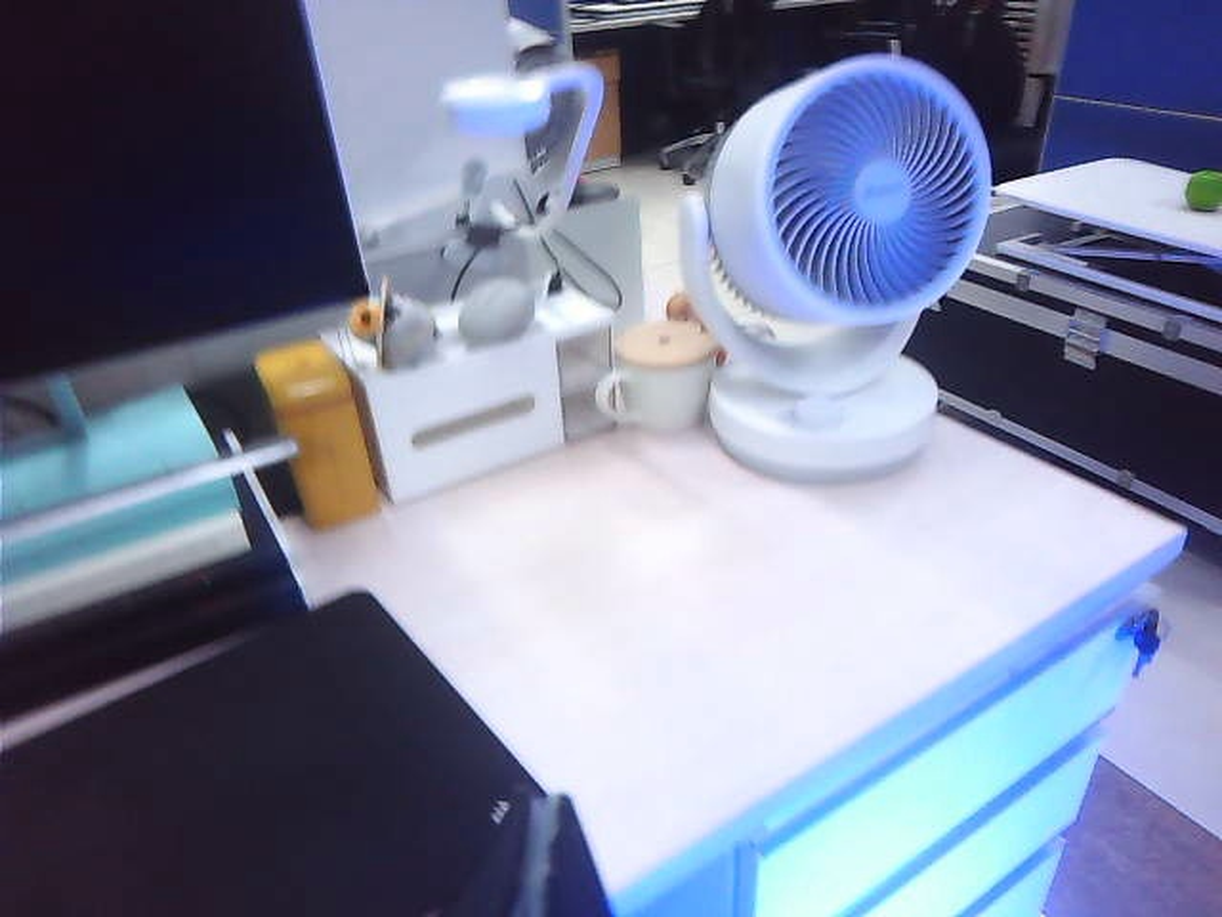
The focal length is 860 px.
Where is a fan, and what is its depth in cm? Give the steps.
Position in the image: (837, 218)
Endpoints: (766, 473), (873, 56)
Span in pixels = sqrt((873 - 766)**2 + (473 - 56)**2) = 431 px
Physical span ~ 33.5 cm
Distance from the camera = focal length * physical span / span in pixels = 860 * 33.5 / 431 = 66.8 cm
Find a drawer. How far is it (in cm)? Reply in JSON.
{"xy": [808, 868], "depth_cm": 55.2}
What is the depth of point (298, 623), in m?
0.624
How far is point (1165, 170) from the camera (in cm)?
202.0
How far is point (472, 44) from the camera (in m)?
1.001
